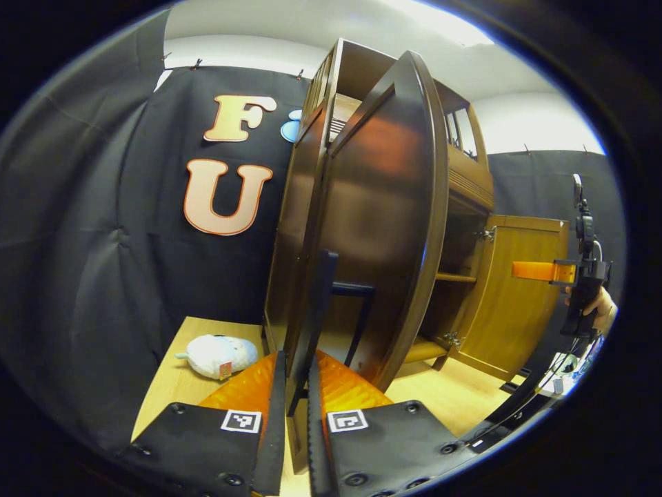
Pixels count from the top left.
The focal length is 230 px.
Distance of the small white plush toy at column 218, row 356 from the lens in mm? Roughly is fine. Answer: Around 399 mm.
Give an estimate of the distance between the small white plush toy at column 218, row 356 and the pale wooden tabletop at column 178, row 386. In mm, please. Roughly is fine. Answer: It's about 136 mm.
Q: distance between the spot at pixel column 138, row 237 and the spot at pixel column 232, row 158 in mm? Roughly is fine. Answer: Close to 503 mm.
please estimate depth for the pale wooden tabletop at column 178, row 386
In mm, please. Roughly is fine. Answer: Depth: 306 mm.
Distance of the spot at pixel column 241, row 266 from the lens in mm? Roughly is fine. Answer: Roughly 784 mm from the viewpoint.
